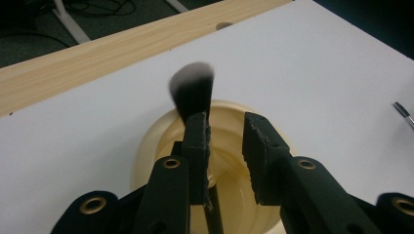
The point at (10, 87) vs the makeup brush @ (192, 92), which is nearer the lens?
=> the makeup brush @ (192, 92)
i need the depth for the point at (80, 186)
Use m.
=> 0.190 metres
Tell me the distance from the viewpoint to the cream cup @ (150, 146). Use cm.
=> 11.9 centimetres
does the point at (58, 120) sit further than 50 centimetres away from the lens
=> no
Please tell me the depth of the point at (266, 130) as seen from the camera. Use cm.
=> 8.9 centimetres
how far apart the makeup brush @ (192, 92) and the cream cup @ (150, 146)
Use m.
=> 0.039 metres
